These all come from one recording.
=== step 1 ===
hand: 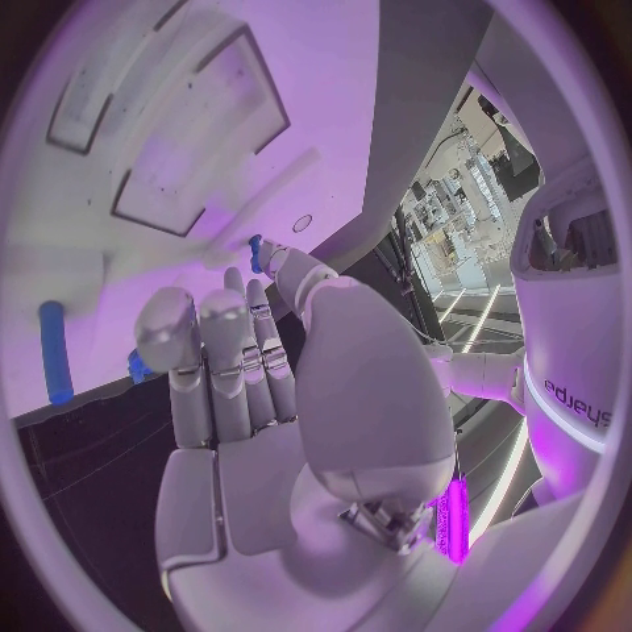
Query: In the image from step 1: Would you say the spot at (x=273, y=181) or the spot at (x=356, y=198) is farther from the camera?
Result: the spot at (x=356, y=198)
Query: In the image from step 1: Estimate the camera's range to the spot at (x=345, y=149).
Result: roughly 0.114 meters
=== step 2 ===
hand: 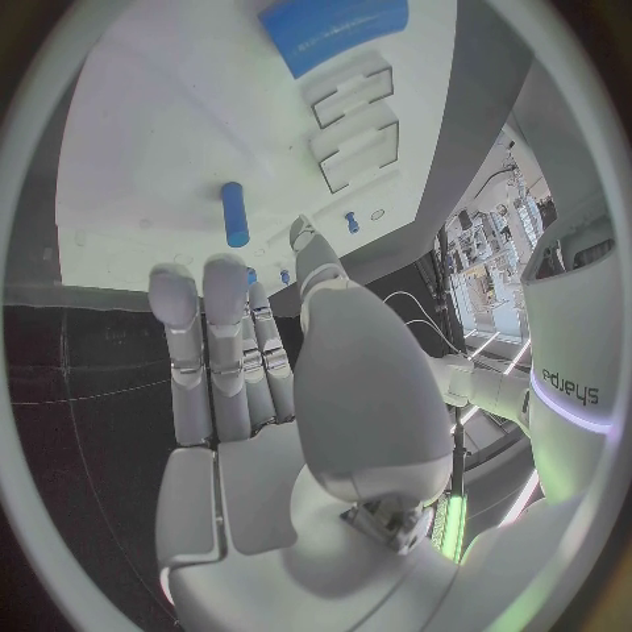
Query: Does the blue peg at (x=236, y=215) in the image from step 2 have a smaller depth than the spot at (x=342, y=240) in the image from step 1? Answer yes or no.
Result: yes
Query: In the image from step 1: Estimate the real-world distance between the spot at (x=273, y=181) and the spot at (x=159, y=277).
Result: roughly 0.100 meters
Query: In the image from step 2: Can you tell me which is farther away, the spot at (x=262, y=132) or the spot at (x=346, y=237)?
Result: the spot at (x=346, y=237)
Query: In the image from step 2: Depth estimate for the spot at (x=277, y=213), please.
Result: roughly 0.177 meters
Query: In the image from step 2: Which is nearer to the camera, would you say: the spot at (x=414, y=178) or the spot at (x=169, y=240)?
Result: the spot at (x=169, y=240)
